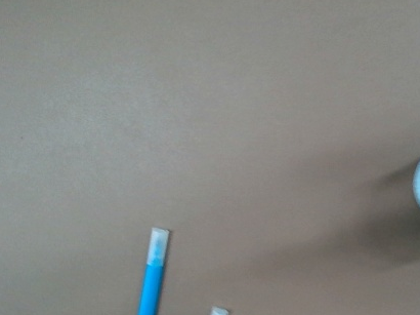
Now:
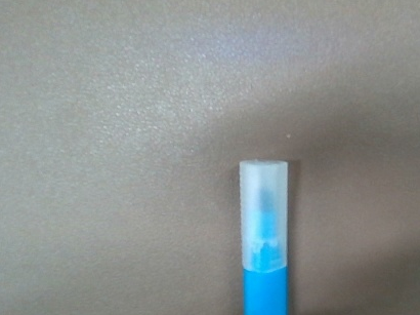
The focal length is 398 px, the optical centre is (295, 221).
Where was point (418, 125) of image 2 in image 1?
[196, 215]
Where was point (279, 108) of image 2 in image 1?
[148, 207]
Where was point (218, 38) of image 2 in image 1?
[127, 184]
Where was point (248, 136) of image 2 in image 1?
[137, 216]
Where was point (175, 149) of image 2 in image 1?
[112, 219]
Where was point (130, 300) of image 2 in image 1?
[94, 272]
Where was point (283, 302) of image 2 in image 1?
[148, 274]
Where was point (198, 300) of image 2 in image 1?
[120, 273]
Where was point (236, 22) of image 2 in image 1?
[133, 180]
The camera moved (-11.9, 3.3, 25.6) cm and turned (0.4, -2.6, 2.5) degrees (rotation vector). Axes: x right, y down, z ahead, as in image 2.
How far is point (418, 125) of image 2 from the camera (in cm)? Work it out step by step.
In image 1: (196, 215)
Lens distortion: small
With the camera's turn undone = (196, 215) rotated by (-0.4, 2.6, -2.5) degrees = (215, 222)
Parallax in x = 215 - 418 = -203 px
Pixels from centre = 215 - 295 = -80 px
Depth = (focal length * move right - pixels from centre * move ahead) / parallax = (398 * (-11.9) - (-80) * 25.6) / (-203) = (-4736.2 - (-2048)) / (-203) = -2688.2 / (-203) = 13.2 cm
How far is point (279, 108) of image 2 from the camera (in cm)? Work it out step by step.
In image 1: (148, 207)
Lens distortion: small
With the camera's turn undone = (148, 207) rotated by (-0.4, 2.6, -2.5) degrees = (168, 216)
Parallax in x = 168 - 279 = -111 px
Pixels from centre = 168 - 295 = -127 px
Depth = (focal length * move right - pixels from centre * move ahead) / parallax = (398 * (-11.9) - (-127) * 25.6) / (-111) = (-4736.2 - (-3251.2)) / (-111) = -1485 / (-111) = 13.4 cm
